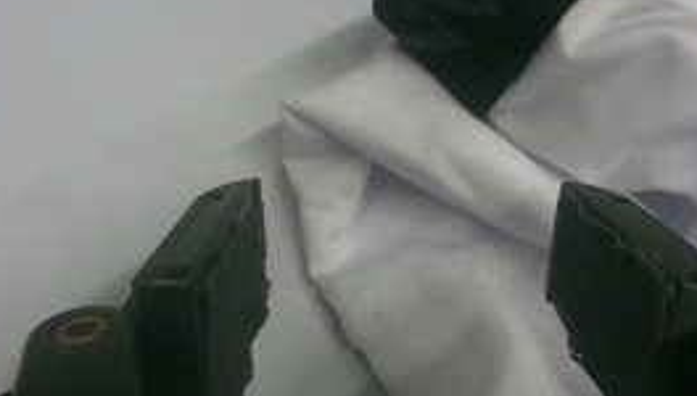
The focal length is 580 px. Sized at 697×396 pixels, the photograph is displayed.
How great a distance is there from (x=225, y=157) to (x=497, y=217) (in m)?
0.066

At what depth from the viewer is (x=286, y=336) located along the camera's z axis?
0.398ft

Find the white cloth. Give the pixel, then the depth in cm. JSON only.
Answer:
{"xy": [484, 273], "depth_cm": 11.6}

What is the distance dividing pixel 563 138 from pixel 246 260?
0.066 metres

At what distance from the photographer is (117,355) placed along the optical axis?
0.201 ft

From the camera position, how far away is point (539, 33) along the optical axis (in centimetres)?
10.5

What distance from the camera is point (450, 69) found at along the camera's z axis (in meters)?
0.122

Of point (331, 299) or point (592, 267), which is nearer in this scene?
point (592, 267)

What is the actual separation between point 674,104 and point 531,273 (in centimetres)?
4.1

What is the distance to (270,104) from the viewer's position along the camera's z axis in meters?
0.148

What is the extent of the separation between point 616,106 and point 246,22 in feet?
0.327

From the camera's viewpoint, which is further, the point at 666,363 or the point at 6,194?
the point at 6,194

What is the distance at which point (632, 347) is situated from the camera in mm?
74

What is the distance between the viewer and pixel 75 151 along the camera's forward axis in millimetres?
134

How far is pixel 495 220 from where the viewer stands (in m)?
0.112

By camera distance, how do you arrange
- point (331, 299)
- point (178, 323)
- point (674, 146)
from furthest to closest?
point (331, 299) → point (674, 146) → point (178, 323)

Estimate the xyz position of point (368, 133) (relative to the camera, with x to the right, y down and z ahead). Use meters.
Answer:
(0.004, -0.013, 0.113)

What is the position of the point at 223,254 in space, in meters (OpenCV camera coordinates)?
(-0.017, 0.008, 0.077)
